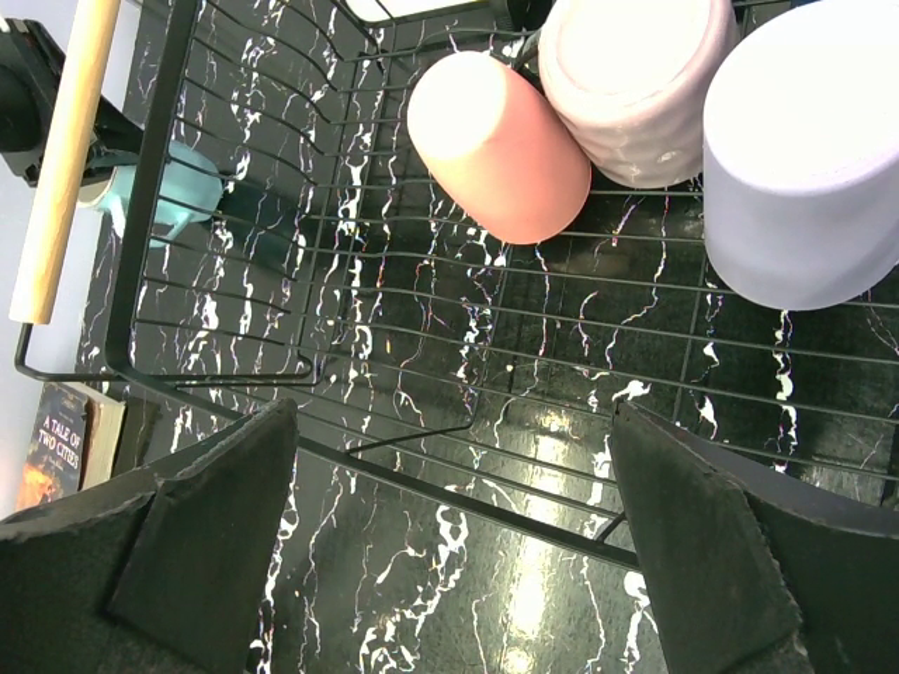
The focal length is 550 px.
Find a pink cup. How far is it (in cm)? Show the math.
Pixel: (499, 148)
Edges: (448, 193), (546, 102)
Size in pixels = √((546 − 448)² + (193 − 102)²) = 134 px
Real size ≈ 6.4 cm
Distance = focal length × real size / size in pixels = 550 × 6.4 / 134 = 26.3 cm
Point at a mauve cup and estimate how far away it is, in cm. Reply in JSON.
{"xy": [632, 84], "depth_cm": 23.3}
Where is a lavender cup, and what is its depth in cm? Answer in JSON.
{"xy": [801, 155], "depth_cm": 16.0}
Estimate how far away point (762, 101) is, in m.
0.167
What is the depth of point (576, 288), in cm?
35.0
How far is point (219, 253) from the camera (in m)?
0.522
